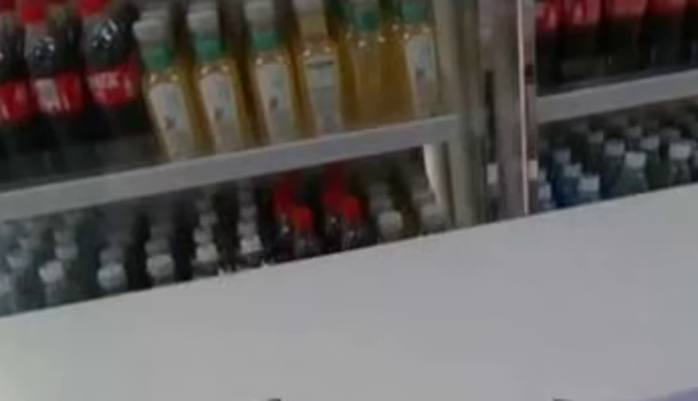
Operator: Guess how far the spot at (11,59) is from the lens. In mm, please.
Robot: 900 millimeters
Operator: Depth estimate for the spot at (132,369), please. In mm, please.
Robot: 381 millimeters
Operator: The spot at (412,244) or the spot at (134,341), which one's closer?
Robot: the spot at (134,341)
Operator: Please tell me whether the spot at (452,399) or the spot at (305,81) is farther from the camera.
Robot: the spot at (305,81)
